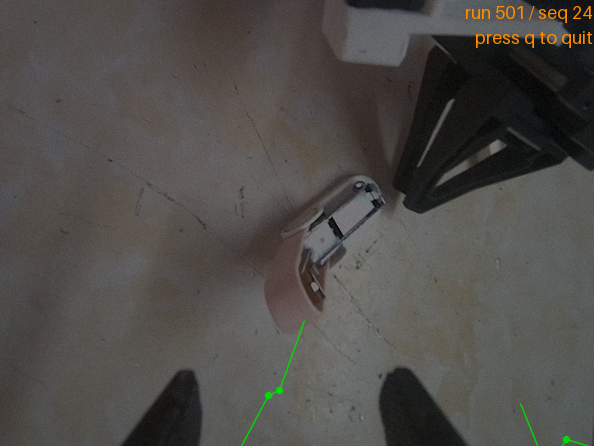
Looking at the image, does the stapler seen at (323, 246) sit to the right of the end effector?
yes
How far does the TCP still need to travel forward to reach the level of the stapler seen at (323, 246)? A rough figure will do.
0.11 m
